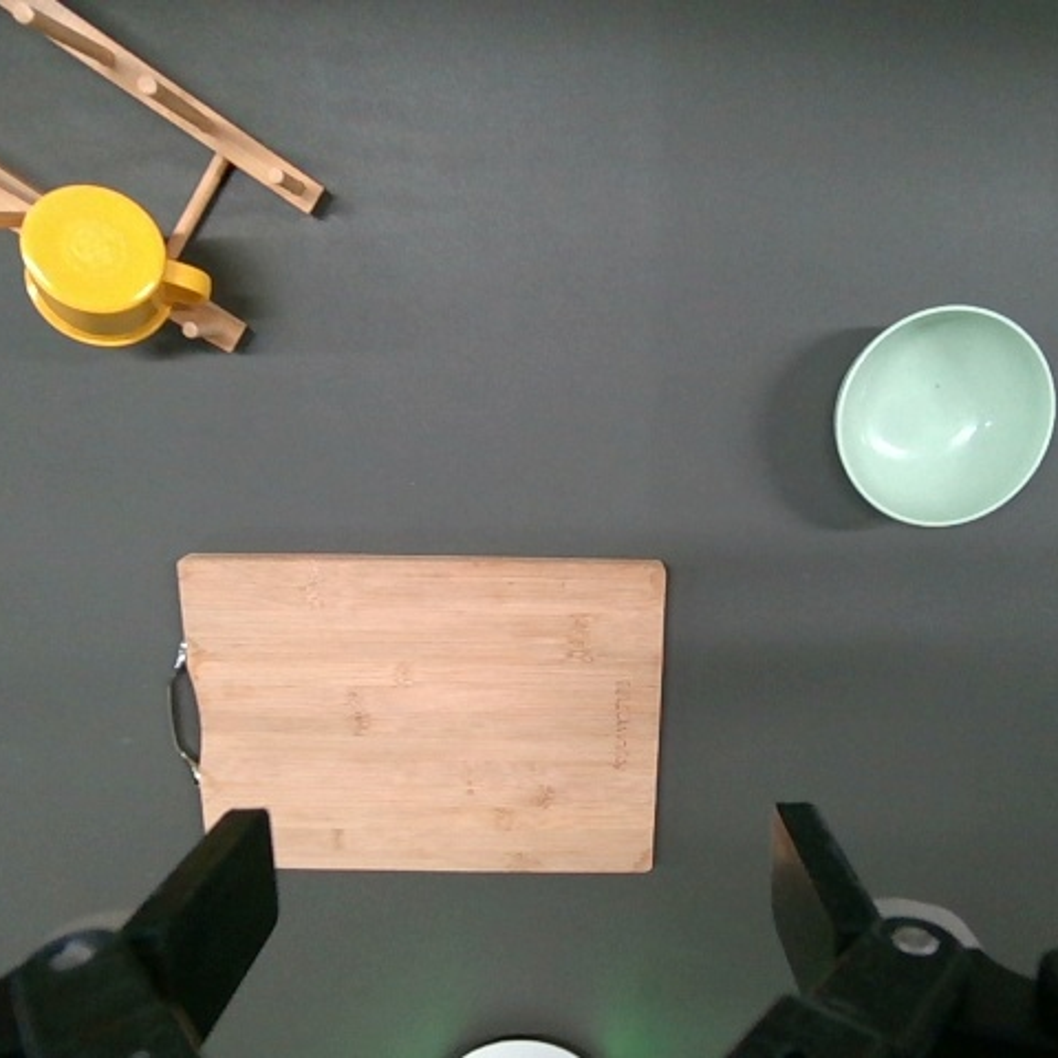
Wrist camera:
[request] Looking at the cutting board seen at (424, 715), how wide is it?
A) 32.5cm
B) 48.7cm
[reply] A
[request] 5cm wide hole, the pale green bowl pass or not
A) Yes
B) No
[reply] B
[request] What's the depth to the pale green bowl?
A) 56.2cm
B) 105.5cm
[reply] A
